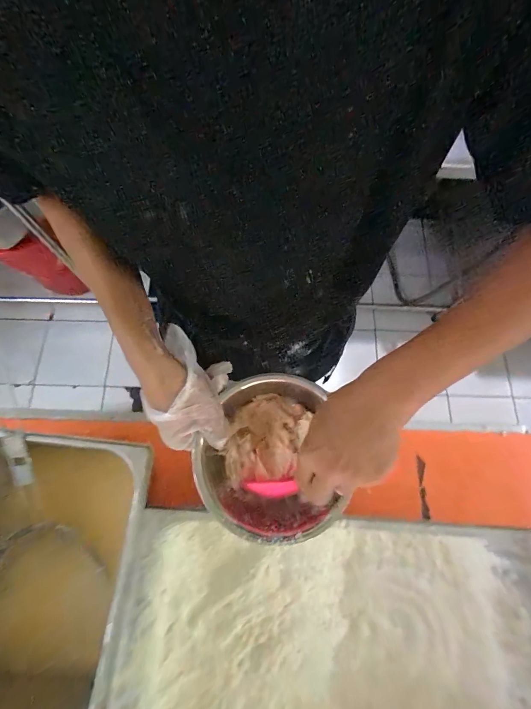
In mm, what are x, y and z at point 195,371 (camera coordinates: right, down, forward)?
(-71, 17, 324)

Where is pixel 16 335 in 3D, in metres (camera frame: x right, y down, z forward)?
(-1.162, -0.087, 1.492)

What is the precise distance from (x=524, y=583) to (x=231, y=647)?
1.384ft

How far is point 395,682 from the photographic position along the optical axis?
469 mm

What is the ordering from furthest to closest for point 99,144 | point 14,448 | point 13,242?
1. point 13,242
2. point 14,448
3. point 99,144

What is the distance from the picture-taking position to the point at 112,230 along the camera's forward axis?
37.9 cm

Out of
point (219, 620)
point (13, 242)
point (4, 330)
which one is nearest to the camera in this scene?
point (219, 620)

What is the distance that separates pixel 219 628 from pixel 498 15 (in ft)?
2.35

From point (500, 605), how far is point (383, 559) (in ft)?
0.53

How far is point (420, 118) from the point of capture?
0.28 meters

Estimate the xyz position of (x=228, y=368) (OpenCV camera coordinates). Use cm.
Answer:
(-4.2, 1.6, 36.2)

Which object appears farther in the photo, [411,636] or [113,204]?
[411,636]

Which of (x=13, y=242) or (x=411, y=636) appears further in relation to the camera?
(x=13, y=242)

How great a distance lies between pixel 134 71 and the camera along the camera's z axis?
33.3 centimetres

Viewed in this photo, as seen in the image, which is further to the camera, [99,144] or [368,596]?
[368,596]

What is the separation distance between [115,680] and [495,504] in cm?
61.8

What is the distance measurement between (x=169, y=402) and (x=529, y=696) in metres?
0.59

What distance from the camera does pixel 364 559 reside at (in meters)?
0.51

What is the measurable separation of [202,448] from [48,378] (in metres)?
1.40

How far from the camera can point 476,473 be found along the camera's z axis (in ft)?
1.98

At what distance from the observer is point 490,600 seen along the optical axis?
1.561 ft

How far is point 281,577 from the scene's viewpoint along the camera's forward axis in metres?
0.50

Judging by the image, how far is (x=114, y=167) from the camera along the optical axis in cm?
36.3
